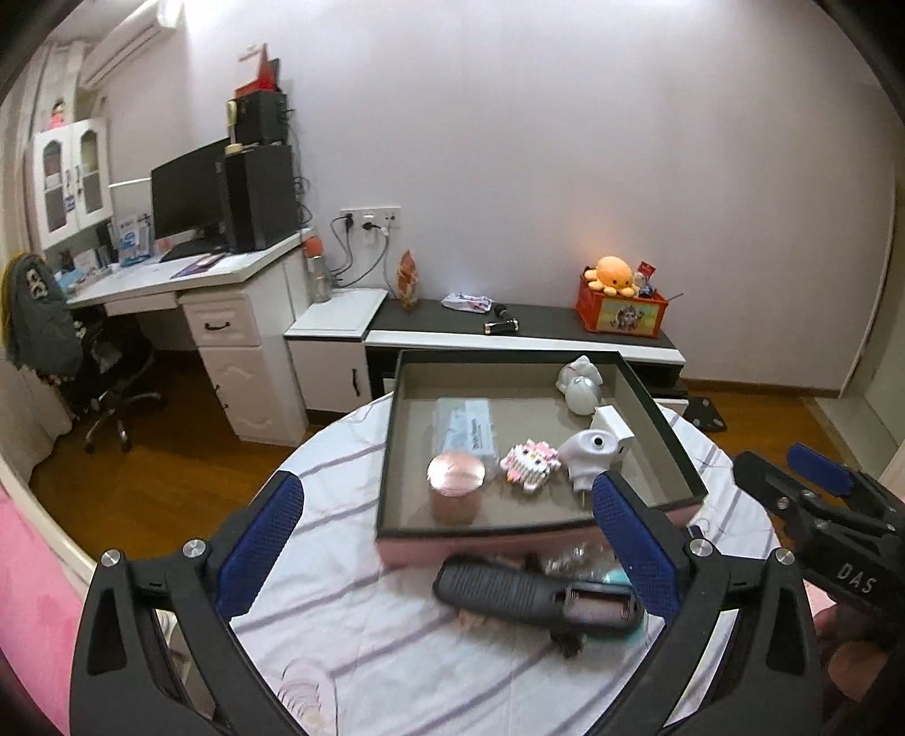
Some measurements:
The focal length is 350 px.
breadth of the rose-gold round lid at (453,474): 0.04m
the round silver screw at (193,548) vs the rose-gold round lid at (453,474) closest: the round silver screw
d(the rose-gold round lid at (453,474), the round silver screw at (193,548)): 0.22m
